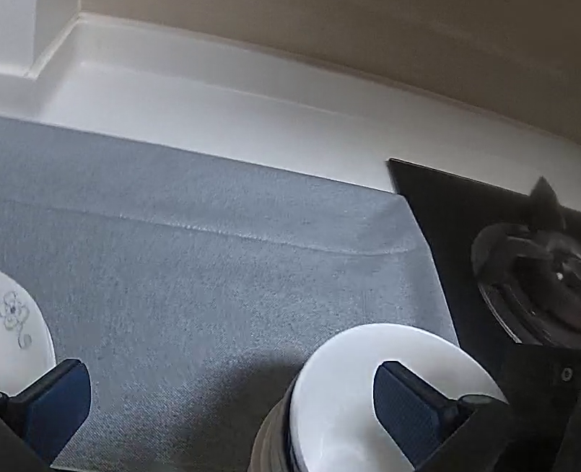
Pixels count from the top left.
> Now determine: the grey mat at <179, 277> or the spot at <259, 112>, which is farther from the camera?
The spot at <259, 112>.
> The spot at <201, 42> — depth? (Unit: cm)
Roughly 56.4cm.
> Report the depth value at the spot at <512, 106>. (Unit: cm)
Roughly 66.1cm.
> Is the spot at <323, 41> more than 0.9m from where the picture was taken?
No.
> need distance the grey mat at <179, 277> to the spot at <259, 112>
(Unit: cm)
Roughly 27.2cm.
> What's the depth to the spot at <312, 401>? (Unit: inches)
Roughly 8.7in.
